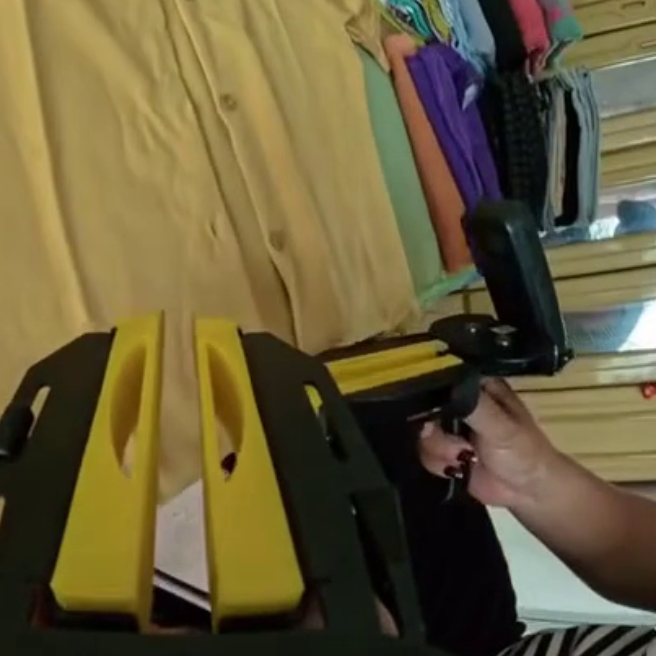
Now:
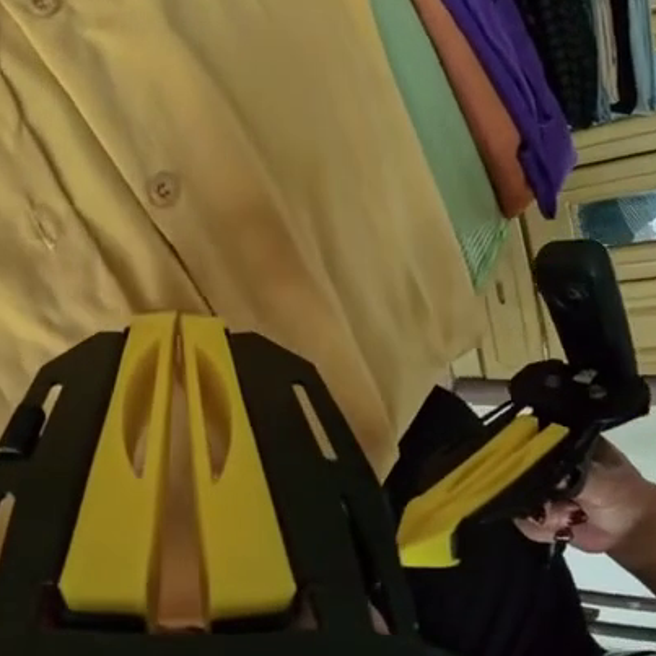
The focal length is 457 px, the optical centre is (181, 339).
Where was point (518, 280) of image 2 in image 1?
hidden
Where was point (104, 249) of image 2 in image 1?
[196, 109]
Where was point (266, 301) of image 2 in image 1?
[273, 189]
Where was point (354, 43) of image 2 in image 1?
[347, 95]
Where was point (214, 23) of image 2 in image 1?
[266, 44]
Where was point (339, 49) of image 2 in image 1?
[337, 94]
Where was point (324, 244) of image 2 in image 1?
[311, 184]
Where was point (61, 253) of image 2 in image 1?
[175, 97]
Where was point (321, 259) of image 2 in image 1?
[308, 189]
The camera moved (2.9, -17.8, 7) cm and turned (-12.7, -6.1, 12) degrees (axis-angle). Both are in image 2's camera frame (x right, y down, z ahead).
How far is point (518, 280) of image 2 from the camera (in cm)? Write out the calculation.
In image 1: hidden, so can't triangulate
Estimated depth ≈ 120.8 cm
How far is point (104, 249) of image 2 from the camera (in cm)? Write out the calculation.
In image 1: (196, 109)
Lens distortion: too large to triangulate
Estimated depth ≈ 17.1 cm
